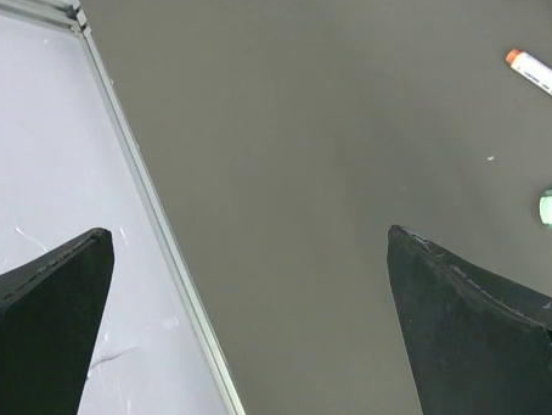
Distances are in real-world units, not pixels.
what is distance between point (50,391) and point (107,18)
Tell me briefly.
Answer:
Somewhere around 577 mm.
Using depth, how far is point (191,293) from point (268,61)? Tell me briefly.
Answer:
~275 mm
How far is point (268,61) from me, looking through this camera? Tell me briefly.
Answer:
It's 460 mm away.
